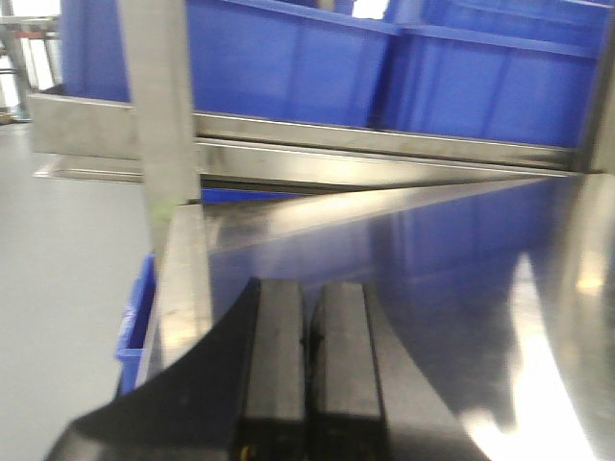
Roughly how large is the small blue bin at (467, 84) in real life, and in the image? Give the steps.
Real size ≈ 29.8 cm
Edges: (391, 74), (587, 101)
Size in the image = √((587 - 391)² + (101 - 74)²) = 198 px
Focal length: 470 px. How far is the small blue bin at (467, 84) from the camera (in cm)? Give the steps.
Depth = focal length · real size / size in the image = 470 · 29.8 / 198 = 70.7 cm
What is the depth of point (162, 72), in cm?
50.2
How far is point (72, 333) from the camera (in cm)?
214.2
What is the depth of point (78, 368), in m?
2.01
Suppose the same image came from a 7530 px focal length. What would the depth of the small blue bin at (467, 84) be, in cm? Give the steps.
Depth = focal length · real size / size in the image = 7530 · 29.8 / 198 = 1133.3 cm
